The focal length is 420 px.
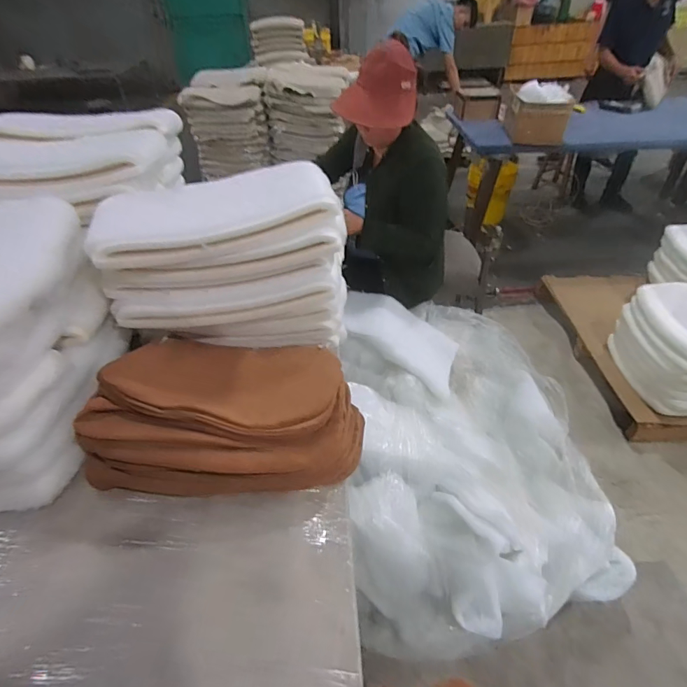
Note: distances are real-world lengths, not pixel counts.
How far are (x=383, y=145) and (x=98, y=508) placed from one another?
4.277 ft

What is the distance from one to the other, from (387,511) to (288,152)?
2.137 metres

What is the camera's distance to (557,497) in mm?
1228

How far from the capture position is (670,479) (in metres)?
1.522

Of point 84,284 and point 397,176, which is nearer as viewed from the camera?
point 84,284

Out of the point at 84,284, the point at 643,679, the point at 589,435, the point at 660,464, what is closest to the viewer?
the point at 84,284

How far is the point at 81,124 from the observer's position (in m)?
1.154

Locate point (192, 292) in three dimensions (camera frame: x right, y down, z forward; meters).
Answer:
(-0.311, -0.106, 0.867)

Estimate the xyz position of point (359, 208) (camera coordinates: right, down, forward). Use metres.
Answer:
(0.062, -0.508, 1.577)

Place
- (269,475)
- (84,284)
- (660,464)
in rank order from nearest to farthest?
(269,475) → (84,284) → (660,464)

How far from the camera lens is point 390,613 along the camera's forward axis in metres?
1.019

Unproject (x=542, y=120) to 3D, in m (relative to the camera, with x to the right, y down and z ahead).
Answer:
(0.963, -1.078, 2.034)

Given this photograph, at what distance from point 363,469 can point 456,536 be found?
0.926 ft

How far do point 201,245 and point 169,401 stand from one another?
0.293 metres

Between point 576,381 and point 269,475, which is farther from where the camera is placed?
point 576,381

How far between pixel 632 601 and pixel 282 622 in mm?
1288

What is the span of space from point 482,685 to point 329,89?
2.572 m

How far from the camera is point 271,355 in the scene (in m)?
0.901

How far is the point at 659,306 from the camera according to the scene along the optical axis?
1.594 m

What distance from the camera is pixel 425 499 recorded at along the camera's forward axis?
3.673 ft

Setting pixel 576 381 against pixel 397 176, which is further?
pixel 576 381

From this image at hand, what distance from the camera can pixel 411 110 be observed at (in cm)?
131.2

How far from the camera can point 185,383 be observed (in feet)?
2.675
